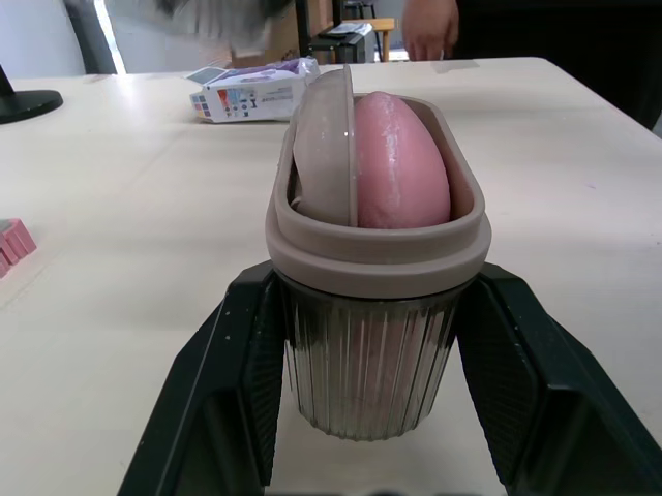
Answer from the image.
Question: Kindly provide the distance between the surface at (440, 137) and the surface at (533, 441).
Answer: about 6.3 cm

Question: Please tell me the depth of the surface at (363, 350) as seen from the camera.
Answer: about 7.9 cm

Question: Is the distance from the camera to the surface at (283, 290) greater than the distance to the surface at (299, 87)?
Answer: no

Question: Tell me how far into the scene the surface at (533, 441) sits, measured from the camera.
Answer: about 6.3 cm

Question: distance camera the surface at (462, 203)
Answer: about 8.0 cm

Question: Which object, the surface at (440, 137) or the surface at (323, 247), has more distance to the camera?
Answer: the surface at (440, 137)

